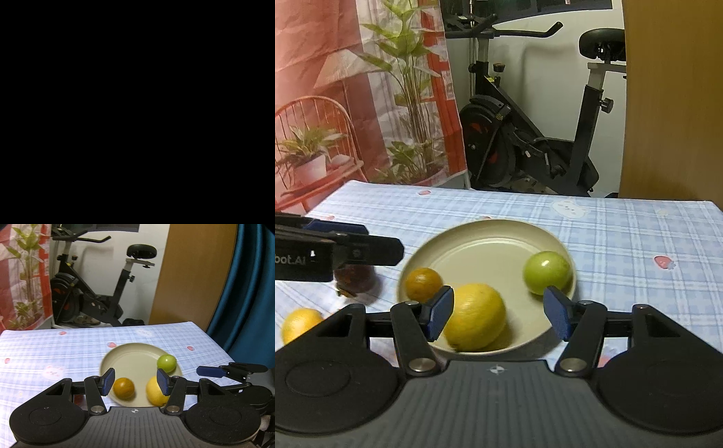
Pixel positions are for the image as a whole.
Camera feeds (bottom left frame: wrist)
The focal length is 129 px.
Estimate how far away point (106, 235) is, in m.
0.865
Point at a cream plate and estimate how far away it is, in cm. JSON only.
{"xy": [136, 355], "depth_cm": 34.6}
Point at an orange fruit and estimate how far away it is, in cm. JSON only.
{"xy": [124, 387], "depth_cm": 23.0}
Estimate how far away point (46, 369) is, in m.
0.266
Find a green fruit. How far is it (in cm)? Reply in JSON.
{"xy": [166, 363], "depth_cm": 29.1}
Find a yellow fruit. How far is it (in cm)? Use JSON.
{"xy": [155, 392], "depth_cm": 22.2}
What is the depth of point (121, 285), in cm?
87.9
